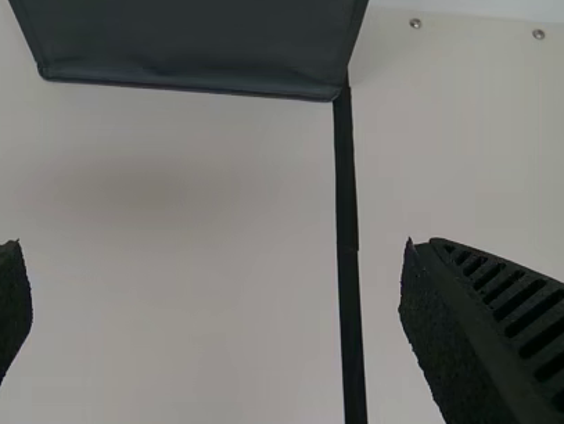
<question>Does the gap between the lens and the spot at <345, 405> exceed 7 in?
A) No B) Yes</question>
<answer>B) Yes</answer>
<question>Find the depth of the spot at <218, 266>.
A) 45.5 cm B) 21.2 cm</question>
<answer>A) 45.5 cm</answer>
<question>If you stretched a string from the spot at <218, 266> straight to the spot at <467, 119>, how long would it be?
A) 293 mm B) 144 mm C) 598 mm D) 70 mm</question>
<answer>A) 293 mm</answer>
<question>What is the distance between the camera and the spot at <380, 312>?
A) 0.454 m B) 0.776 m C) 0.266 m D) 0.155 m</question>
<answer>A) 0.454 m</answer>
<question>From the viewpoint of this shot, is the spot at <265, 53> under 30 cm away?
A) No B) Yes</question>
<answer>A) No</answer>
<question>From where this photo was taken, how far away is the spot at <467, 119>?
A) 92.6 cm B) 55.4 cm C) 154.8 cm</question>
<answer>B) 55.4 cm</answer>
